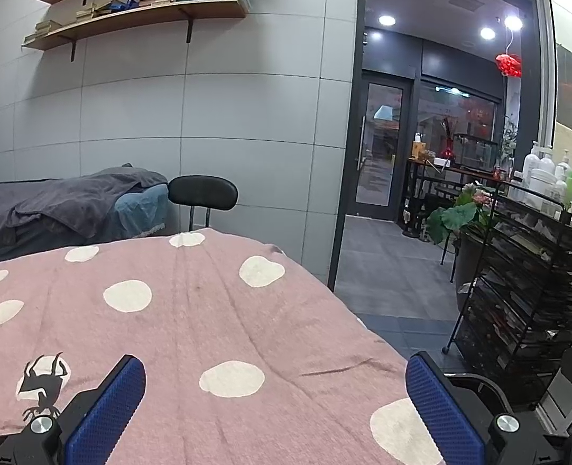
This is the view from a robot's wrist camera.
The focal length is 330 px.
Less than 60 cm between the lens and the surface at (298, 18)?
no

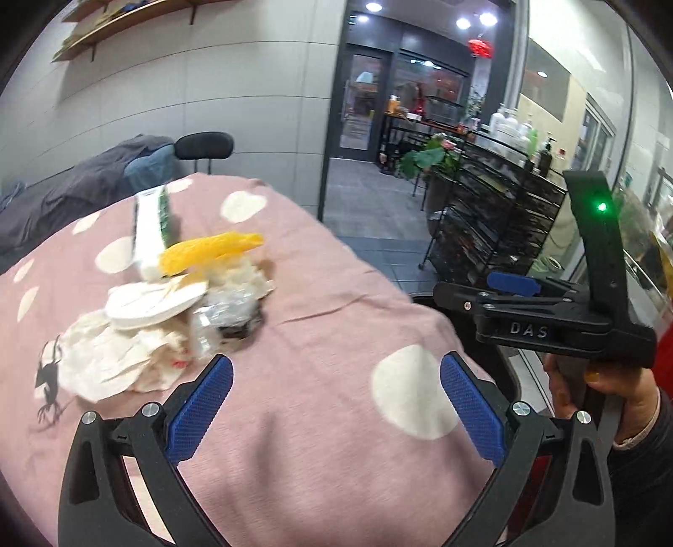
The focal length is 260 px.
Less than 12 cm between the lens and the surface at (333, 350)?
no

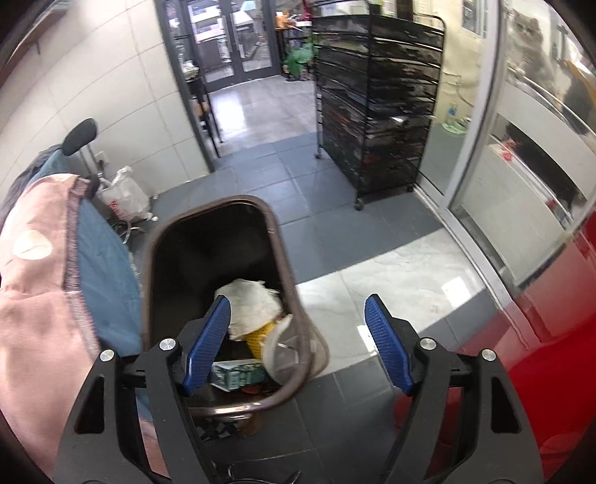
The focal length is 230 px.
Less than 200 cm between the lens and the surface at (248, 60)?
no

